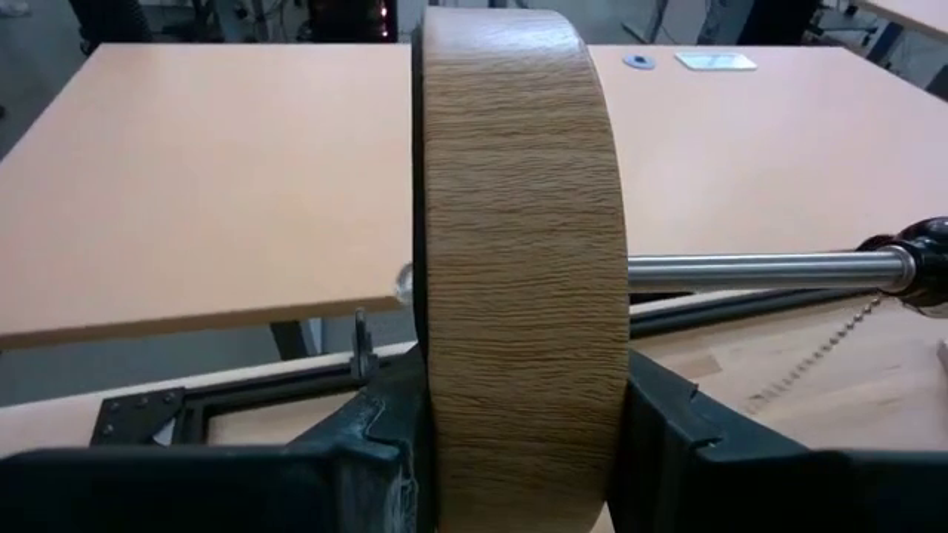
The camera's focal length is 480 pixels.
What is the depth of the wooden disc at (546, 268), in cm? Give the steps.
True size ≈ 3.3 cm
Endpoints: (427, 272), (626, 267)
Apparent size = sqrt((626 - 427)^2 + (272 - 267)^2) = 199 px
Distance from the camera = focal length * true size / apparent size = 480 * 3.3 / 199 = 8.0 cm
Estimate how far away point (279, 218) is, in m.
0.619
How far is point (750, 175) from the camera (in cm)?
78.8
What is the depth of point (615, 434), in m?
0.082
